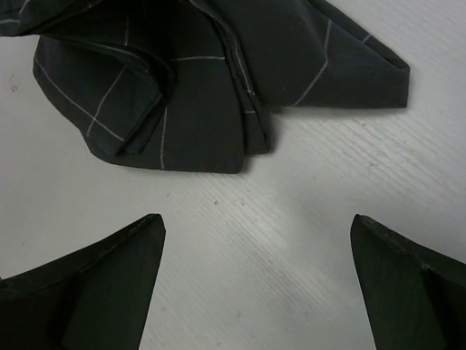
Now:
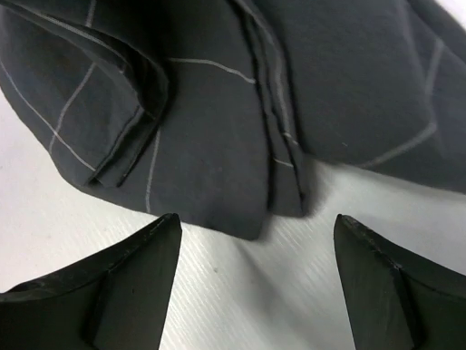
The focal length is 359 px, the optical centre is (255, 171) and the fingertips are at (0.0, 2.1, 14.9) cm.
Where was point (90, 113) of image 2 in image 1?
[120, 102]
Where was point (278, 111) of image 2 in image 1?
[241, 75]
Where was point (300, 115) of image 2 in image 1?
[253, 74]
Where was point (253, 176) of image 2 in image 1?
[232, 127]
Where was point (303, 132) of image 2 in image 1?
[257, 85]
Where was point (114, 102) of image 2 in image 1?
[139, 92]
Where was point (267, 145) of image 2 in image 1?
[238, 100]
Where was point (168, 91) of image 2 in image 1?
[174, 80]
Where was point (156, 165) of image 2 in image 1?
[166, 132]
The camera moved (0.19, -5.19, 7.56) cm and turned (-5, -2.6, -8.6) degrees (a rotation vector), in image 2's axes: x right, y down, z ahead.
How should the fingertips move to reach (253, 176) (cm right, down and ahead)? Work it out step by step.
Match in image 1: (232, 127)
Lens distortion: small
Without the rotation = (232, 127) rotated by (5, 2.6, 8.6) degrees = (257, 93)
Shift in y = 93 - 176 = -83 px
Pixels from centre = 93 - 171 = -78 px
Depth = (focal length * move down - pixels from centre * move ahead) / shift = (359 * (-5.19) - (-78) * 7.56) / (-83) = (-1863.21 - (-589.68)) / (-83) = -1273.53 / (-83) = 15.3 cm
Right of the camera = (x - centre x) * depth / focal length = (253 - 255) * 15.3 / 359 = -0.1 cm
Down from the camera = (y - centre y) * depth / focal length = (176 - 171) * 15.3 / 359 = 0.2 cm
Offset = (right, down, depth) - fingertips = (-0.1, 0.2, 15.3) - (0.0, 2.1, 14.9) = (-0.1, -1.9, 0.4) cm
Between the fingers? no
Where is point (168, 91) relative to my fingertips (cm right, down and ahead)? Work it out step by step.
Match in image 1: (174, 80)
Lens distortion: small
Without the rotation = (174, 80) rotated by (5, 2.6, 8.6) degrees = (206, 37)
Shift in y = 37 - 91 = -54 px
Pixels from centre = 37 - 171 = -134 px
Depth = (focal length * move down - pixels from centre * move ahead) / shift = (359 * (-5.19) - (-134) * 7.56) / (-54) = (-1863.21 - (-1013.04)) / (-54) = -850.17 / (-54) = 15.7 cm
Right of the camera = (x - centre x) * depth / focal length = (168 - 255) * 15.7 / 359 = -3.8 cm
Down from the camera = (y - centre y) * depth / focal length = (91 - 171) * 15.7 / 359 = -3.5 cm
Offset = (right, down, depth) - fingertips = (-3.8, -3.5, 15.7) - (0.0, 2.1, 14.9) = (-3.8, -5.6, 0.8) cm
Between the fingers? no
